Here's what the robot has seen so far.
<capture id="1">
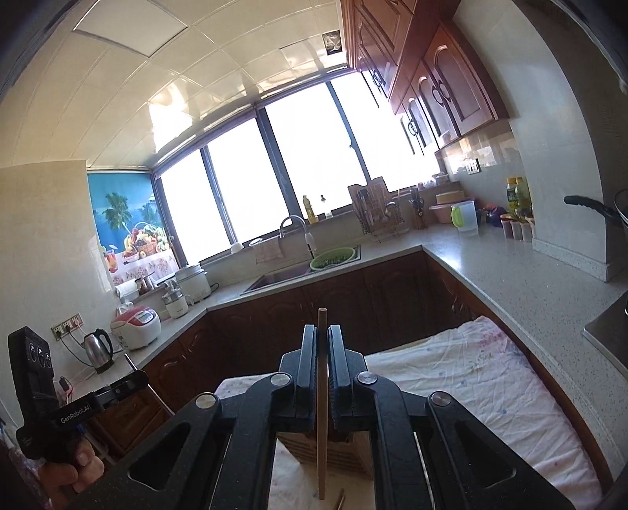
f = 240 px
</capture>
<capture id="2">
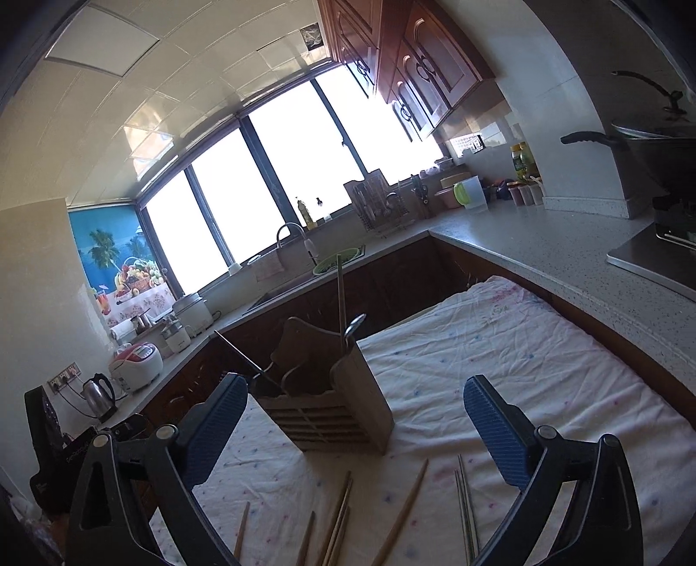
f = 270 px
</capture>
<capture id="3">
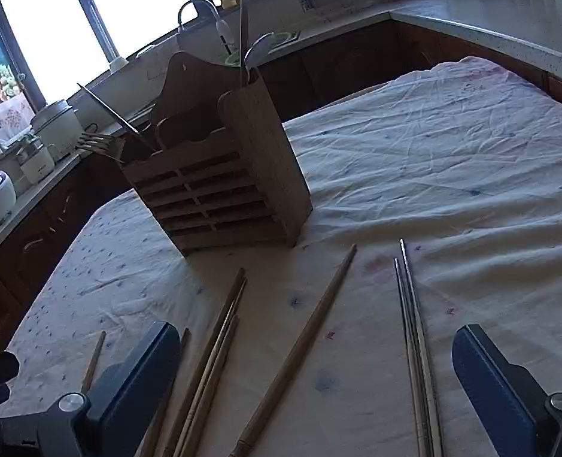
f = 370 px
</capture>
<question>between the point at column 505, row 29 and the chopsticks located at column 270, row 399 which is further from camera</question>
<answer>point at column 505, row 29</answer>
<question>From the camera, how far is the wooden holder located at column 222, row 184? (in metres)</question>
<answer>0.30</answer>
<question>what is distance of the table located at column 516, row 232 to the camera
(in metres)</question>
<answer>0.21</answer>
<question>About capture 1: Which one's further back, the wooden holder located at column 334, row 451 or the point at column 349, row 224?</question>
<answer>point at column 349, row 224</answer>
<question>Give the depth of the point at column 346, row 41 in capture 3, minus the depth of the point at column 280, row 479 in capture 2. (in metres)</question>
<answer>0.86</answer>
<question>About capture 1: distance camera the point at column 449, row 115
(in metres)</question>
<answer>0.76</answer>
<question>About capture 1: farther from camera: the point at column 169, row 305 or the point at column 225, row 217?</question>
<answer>point at column 225, row 217</answer>
